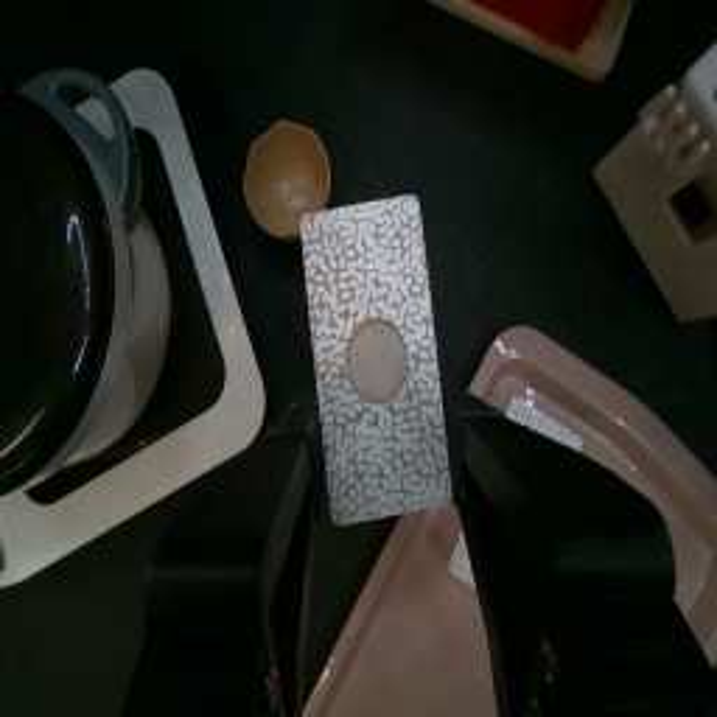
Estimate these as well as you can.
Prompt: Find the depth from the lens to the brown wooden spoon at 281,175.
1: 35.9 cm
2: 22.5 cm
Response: 2

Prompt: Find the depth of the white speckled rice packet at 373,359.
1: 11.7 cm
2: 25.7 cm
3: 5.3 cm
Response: 1

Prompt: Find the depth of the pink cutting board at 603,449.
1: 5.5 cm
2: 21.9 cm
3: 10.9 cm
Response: 2

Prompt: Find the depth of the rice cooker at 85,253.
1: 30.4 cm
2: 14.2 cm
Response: 2

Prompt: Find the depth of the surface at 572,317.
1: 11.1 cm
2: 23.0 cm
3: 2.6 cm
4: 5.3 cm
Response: 2

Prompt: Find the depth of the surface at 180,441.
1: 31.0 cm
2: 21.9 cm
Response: 2

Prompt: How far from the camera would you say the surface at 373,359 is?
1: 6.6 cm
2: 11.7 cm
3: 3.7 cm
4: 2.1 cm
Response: 2

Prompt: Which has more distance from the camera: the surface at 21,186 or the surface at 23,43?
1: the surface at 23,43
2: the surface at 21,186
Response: 1

